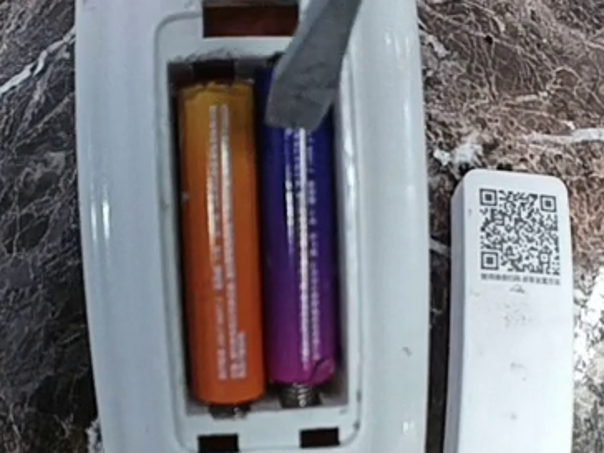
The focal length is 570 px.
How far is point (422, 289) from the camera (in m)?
0.076
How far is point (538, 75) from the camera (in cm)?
19.1
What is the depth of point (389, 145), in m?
0.073
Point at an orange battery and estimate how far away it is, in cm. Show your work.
Pixel: (218, 141)
Edges: (215, 84), (226, 406)
Size in pixels = sqrt((226 - 215)**2 + (406 - 84)**2) = 322 px
Physical size ~ 4.1 cm
Depth = focal length * physical size / size in pixels = 570 * 4.1 / 322 = 7.3 cm
